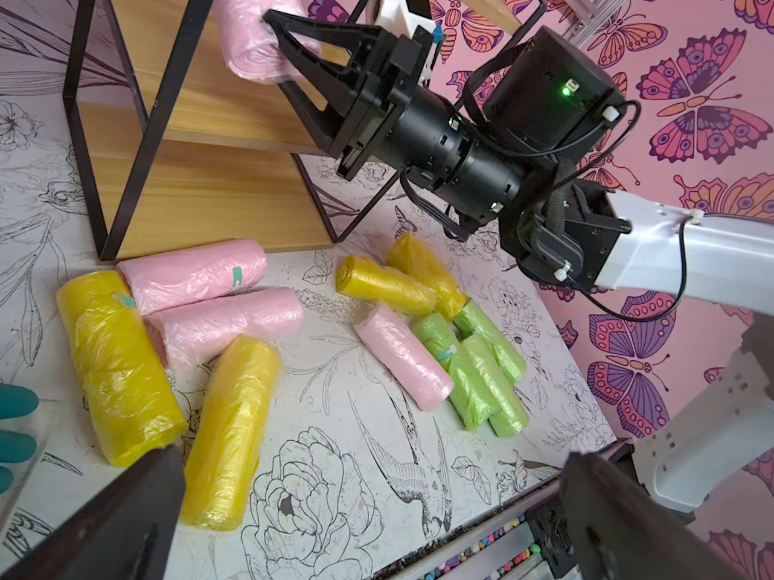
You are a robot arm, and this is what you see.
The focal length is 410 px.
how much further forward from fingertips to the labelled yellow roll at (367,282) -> 39 cm
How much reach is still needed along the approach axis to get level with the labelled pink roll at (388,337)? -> 33 cm
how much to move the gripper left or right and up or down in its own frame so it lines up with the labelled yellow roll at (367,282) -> left by 1 cm, down by 19 cm
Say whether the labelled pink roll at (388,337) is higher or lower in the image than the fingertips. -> higher
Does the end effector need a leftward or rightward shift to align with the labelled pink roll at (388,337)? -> right
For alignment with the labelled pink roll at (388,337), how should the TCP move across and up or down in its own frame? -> right by 2 cm, down by 23 cm
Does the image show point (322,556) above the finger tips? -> no
